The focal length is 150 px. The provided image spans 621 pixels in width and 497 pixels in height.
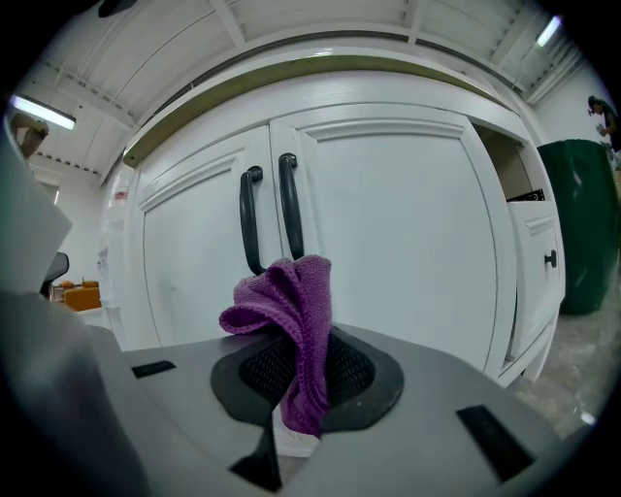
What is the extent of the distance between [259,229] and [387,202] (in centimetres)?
11.9

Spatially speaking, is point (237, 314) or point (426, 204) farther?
point (426, 204)

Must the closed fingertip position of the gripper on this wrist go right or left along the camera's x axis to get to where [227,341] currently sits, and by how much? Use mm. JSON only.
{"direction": "left", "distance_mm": 39}

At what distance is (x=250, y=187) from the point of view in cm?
11.6

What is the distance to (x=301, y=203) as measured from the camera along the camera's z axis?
124 millimetres

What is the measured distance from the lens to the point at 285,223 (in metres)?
0.106

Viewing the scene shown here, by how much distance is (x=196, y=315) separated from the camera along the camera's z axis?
0.139 metres

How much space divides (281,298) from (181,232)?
16.5 cm

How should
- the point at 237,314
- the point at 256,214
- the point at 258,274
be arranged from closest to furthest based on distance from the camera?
the point at 237,314
the point at 258,274
the point at 256,214

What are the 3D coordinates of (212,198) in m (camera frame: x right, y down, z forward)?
(-0.112, -0.057, 0.142)

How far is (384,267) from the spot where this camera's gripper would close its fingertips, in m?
0.079

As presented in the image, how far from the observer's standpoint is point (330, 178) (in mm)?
127

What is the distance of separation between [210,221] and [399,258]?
19.3cm

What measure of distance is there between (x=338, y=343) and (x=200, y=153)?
0.253 meters

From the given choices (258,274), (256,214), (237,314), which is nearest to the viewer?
(237,314)

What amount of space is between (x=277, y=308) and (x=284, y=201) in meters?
0.075

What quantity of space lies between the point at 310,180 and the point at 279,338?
5.01 inches

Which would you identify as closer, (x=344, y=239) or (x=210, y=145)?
(x=344, y=239)

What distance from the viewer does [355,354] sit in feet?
0.203

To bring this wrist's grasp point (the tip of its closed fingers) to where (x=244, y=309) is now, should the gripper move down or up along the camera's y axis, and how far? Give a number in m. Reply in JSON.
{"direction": "up", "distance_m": 0.018}

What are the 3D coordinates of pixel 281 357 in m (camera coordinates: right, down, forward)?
(-0.018, 0.064, 0.074)

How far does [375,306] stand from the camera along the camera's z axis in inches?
4.63

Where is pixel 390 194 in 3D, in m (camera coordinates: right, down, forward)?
(0.071, -0.050, 0.121)

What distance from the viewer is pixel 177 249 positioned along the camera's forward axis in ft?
0.477

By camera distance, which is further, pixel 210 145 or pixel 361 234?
pixel 210 145

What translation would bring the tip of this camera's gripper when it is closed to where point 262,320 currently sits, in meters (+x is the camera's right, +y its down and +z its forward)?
(-0.022, -0.011, -0.028)

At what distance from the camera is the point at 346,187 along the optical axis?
0.412 ft
